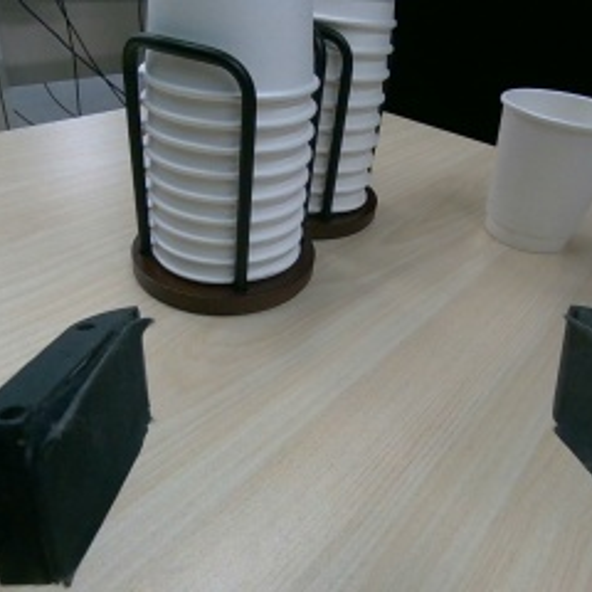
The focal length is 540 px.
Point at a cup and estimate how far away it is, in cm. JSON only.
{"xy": [566, 131], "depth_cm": 31.9}
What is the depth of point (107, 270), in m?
0.308
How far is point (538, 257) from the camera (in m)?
0.370
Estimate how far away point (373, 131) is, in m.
0.353
